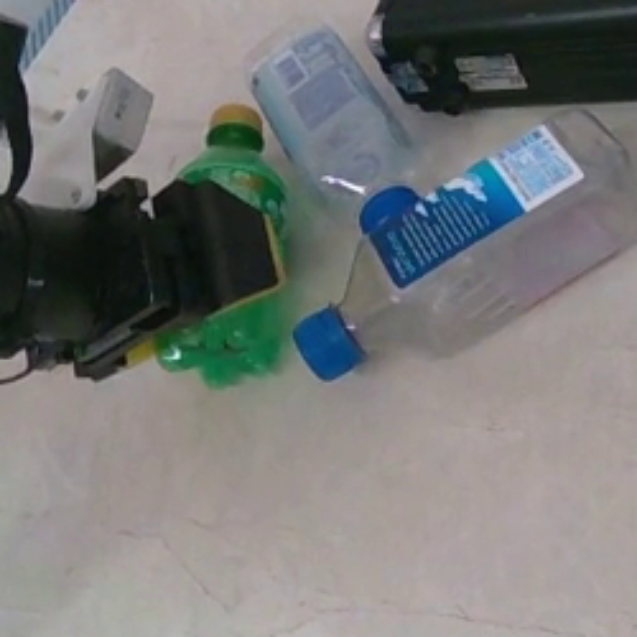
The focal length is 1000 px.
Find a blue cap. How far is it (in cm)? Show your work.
Position in the image: (327, 342)
Endpoints: (311, 317), (343, 372)
Apparent size = √((343 − 311)² + (372 − 317)²) = 64 px
Actual size ≈ 2.8 cm
Distance = focal length × actual size / apparent size = 1000 × 2.8 / 64 = 43.8 cm
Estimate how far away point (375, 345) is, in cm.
44.1
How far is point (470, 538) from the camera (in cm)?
40.4
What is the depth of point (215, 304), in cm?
42.8
